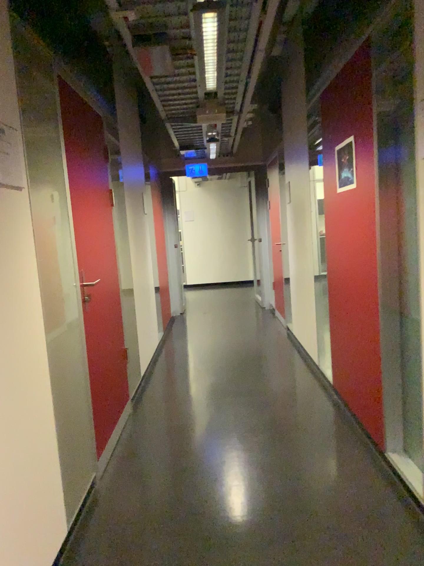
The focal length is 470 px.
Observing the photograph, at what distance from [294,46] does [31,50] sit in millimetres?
2433

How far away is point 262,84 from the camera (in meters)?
3.57

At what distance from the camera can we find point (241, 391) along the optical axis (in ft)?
12.1

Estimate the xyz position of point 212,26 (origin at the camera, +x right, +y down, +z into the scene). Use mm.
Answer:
(5, -1270, 2371)

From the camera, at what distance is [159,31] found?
8.05ft

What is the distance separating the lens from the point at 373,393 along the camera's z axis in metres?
2.50

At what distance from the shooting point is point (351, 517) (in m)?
2.03

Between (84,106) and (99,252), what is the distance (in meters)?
0.85

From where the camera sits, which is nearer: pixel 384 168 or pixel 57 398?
pixel 57 398

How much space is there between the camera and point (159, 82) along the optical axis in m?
3.24

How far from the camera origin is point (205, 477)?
2.43 m

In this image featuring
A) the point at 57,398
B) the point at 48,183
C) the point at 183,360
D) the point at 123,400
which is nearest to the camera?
the point at 57,398

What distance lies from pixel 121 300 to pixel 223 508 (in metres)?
1.72

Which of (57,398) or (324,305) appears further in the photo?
(324,305)

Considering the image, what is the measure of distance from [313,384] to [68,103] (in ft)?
8.76

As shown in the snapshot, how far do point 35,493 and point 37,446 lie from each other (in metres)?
0.15

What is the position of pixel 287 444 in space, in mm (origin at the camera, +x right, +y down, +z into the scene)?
(447, 983, 2740)

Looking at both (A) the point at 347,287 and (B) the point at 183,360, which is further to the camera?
(B) the point at 183,360

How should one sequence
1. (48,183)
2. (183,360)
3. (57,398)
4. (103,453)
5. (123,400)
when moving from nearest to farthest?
1. (57,398)
2. (48,183)
3. (103,453)
4. (123,400)
5. (183,360)

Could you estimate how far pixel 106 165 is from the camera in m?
3.19

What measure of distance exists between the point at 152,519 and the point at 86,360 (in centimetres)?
81

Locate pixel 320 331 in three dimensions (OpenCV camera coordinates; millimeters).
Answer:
(915, 459, 3910)

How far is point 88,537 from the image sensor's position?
2025 mm
